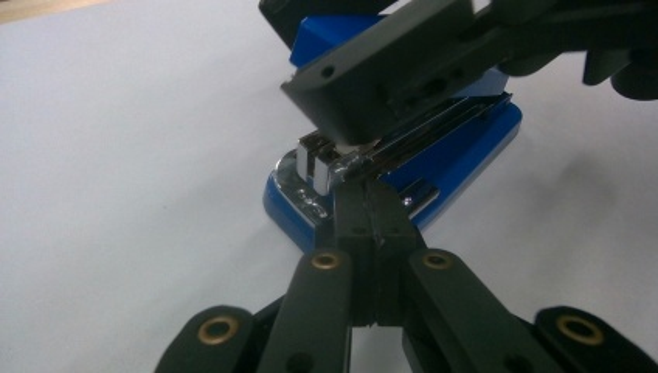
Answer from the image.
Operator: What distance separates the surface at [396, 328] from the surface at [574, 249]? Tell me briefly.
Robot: Straight line: 8.2 cm.
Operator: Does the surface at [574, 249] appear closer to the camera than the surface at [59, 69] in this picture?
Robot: Yes.
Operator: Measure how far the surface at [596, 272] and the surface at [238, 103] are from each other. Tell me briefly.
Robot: roughly 17.9 cm
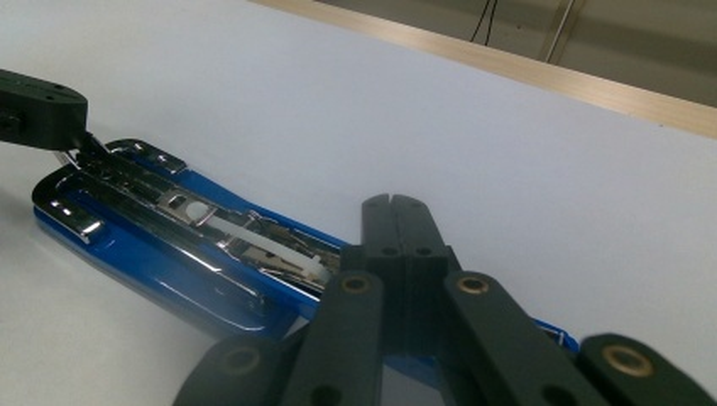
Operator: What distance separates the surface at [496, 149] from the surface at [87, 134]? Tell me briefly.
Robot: Straight line: 20.9 cm.
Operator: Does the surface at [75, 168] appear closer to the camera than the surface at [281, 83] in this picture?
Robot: Yes.
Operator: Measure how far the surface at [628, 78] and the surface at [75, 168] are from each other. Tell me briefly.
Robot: roughly 148.0 cm
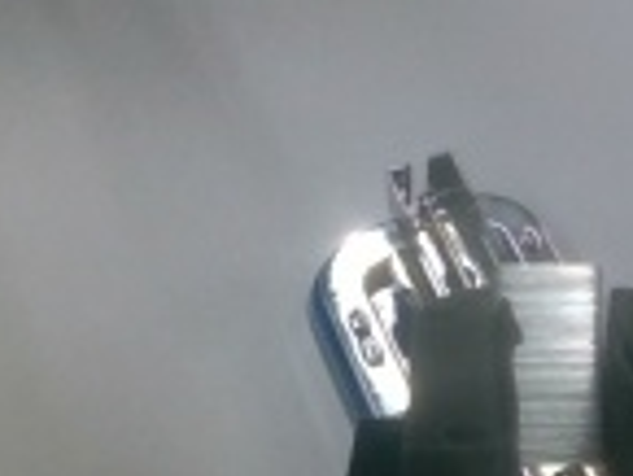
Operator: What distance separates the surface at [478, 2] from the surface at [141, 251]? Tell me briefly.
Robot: Straight line: 12.2 cm.
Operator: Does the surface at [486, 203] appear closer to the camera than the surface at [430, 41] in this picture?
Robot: Yes.
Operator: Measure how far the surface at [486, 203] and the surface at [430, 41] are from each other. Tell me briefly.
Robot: roughly 7.4 cm
